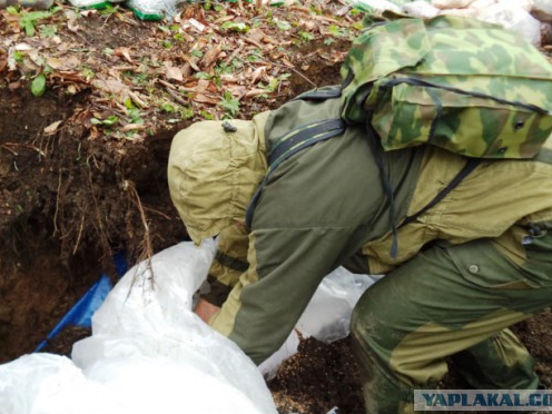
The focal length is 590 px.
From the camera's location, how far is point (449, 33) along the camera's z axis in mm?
1951

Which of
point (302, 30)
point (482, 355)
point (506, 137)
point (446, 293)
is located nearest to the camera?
point (506, 137)

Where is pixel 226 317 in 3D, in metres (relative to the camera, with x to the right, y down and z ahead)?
(-0.18, 0.41, 2.17)

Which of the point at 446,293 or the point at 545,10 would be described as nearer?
the point at 446,293

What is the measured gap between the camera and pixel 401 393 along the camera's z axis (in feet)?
7.88

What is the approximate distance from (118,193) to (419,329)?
1.51m

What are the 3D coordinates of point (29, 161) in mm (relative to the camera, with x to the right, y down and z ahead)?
(-1231, -225, 2909)

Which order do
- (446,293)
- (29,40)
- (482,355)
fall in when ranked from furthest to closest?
(29,40), (482,355), (446,293)

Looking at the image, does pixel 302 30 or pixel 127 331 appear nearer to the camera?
pixel 127 331

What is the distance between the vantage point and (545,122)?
1813mm

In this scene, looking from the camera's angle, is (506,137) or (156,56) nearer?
(506,137)

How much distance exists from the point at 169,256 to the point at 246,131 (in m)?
0.71

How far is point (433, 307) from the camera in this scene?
2206mm

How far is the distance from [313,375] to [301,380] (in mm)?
77

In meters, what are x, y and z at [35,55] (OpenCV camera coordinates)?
(-1.26, -0.79, 3.03)

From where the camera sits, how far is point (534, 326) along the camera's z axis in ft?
10.4

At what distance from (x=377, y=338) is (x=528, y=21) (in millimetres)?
3736

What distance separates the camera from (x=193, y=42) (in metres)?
3.67

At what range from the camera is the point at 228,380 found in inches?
79.9

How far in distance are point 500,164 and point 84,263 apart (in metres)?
2.19

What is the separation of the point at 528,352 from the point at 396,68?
1.74 meters

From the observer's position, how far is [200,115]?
3.07m

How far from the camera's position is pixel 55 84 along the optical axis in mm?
2935
